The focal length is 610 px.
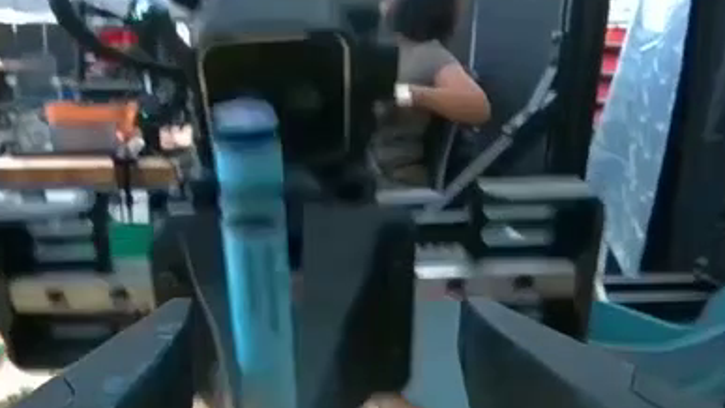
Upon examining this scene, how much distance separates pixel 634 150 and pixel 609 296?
7.289ft

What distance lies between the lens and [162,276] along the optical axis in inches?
6.32

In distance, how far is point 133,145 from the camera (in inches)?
69.68

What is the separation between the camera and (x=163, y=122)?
6.081 ft

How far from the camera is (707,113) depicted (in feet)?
7.42

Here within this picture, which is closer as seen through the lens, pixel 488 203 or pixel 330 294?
pixel 330 294

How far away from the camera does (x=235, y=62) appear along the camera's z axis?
0.578 ft

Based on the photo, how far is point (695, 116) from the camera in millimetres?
2342

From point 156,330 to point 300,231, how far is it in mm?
81

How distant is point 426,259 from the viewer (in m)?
0.20

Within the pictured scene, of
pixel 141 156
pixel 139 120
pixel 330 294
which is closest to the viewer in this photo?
pixel 330 294

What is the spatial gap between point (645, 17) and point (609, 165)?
26.22 inches

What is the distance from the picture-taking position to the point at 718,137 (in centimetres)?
217.0

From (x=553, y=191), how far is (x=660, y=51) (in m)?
2.68

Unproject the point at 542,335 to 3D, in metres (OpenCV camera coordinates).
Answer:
(0.026, 0.019, 0.092)

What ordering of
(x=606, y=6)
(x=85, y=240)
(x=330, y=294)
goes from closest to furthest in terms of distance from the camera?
(x=330, y=294)
(x=85, y=240)
(x=606, y=6)

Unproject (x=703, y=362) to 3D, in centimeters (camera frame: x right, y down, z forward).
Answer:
(19.2, 9.1, 37.1)

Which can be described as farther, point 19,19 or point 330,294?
point 19,19

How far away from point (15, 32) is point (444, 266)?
5.55 meters

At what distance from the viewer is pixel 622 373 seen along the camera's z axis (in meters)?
0.08

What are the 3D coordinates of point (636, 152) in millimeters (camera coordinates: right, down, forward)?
(1138, -214, 2741)

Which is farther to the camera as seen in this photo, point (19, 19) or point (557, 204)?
point (19, 19)

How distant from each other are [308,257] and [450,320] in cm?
28.2
